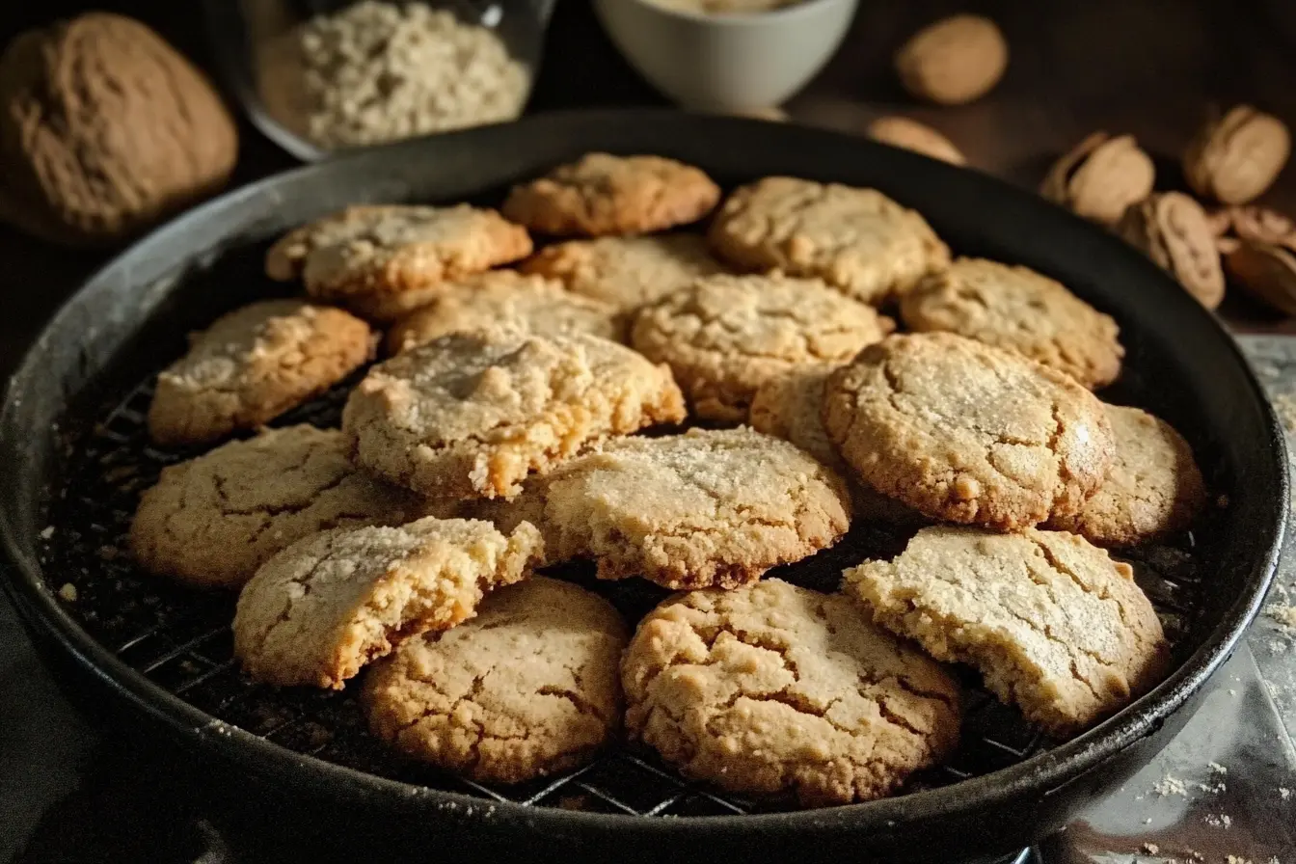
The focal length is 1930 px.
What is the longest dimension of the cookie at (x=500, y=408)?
70 mm
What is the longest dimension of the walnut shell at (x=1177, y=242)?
36 mm
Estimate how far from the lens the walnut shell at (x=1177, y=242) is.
543 mm
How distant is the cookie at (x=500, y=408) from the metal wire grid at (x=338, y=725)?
73 mm
